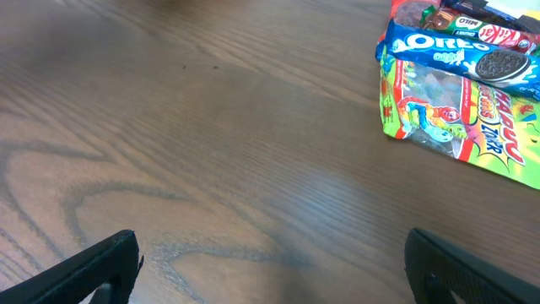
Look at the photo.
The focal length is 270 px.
Q1. Move the jaws to point at the blue packet @ x=501, y=67: how far each way?
A1. 25.5 cm to the right and 3.0 cm up

Q2. remaining end effector advance to the blue packet @ x=501, y=67?
A2. 23.8 cm

